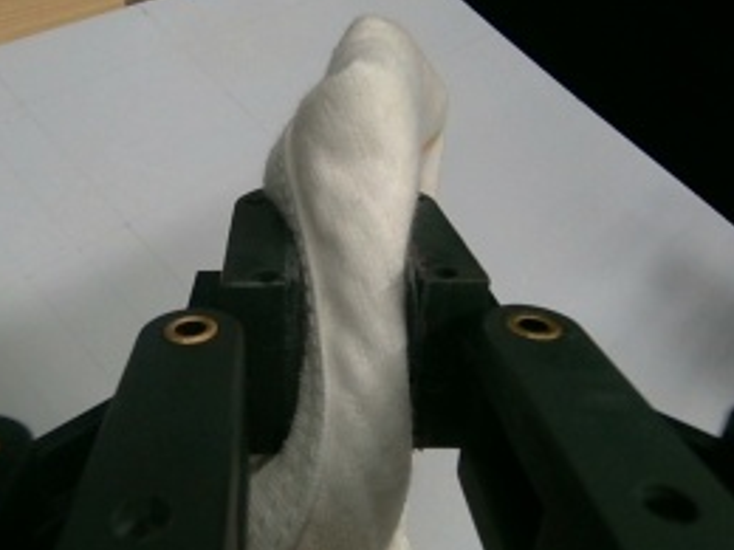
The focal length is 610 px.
Q: If you measured straight from point (359,258) to point (365,356) with a ruler, what would you get in millimeters?
A: 14 millimeters
Q: If you measured straight from point (571,122) to point (18,114) with a ruler, what would you get in millimeters?
A: 421 millimeters
Q: If you measured straight from point (142,108) to point (495,80) with a ruler, what would you get in millimeters?
A: 296 millimeters
